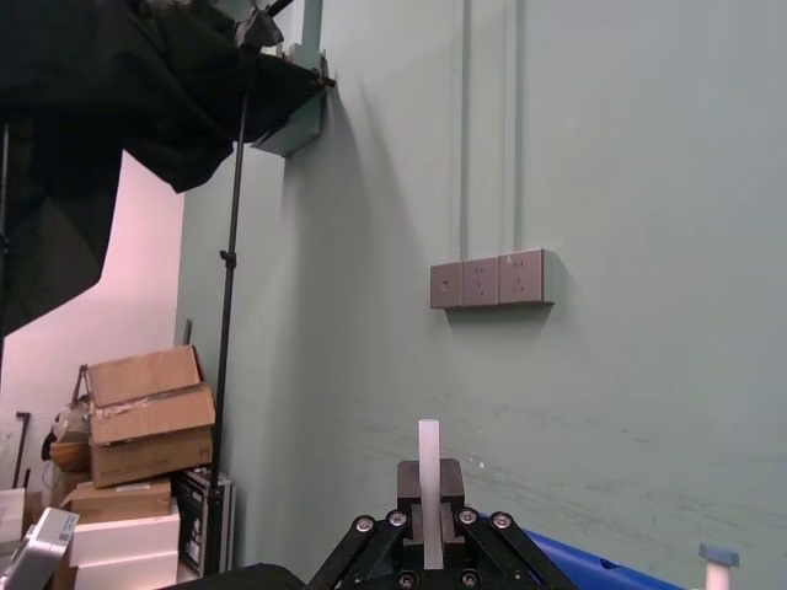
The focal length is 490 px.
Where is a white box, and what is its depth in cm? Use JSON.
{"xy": [121, 540], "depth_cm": 148.9}
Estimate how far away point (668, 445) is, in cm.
64.1
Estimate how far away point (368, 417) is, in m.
1.155
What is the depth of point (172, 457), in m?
1.711
